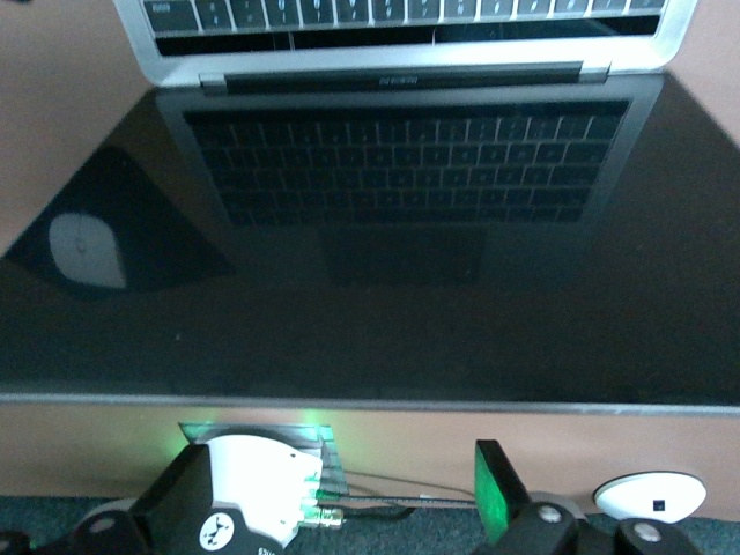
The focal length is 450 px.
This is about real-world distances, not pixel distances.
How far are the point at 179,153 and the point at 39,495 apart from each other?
2.787ft

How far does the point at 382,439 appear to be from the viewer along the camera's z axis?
1.853ft

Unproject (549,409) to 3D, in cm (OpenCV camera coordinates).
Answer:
(4.7, 3.4, 11.9)

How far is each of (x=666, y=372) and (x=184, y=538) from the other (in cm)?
14.4

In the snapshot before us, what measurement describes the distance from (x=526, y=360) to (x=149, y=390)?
4.26 inches

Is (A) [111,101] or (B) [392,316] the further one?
(A) [111,101]

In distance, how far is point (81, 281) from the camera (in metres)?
0.16

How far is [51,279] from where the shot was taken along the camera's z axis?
6.39 inches

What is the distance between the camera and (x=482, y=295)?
145 mm

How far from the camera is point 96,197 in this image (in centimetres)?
19.6

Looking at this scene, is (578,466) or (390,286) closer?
(390,286)

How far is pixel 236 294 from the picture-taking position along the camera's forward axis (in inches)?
5.98

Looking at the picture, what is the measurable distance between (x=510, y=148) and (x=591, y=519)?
71.8 centimetres

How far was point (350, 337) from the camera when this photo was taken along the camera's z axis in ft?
0.45

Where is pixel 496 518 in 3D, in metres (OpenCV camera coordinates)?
(0.033, 0.064, 0.121)

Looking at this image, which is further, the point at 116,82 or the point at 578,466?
the point at 578,466

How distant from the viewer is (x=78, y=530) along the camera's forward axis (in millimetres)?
103

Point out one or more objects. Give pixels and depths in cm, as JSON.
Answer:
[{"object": "glossy screen", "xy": [370, 289], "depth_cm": 14.9}]
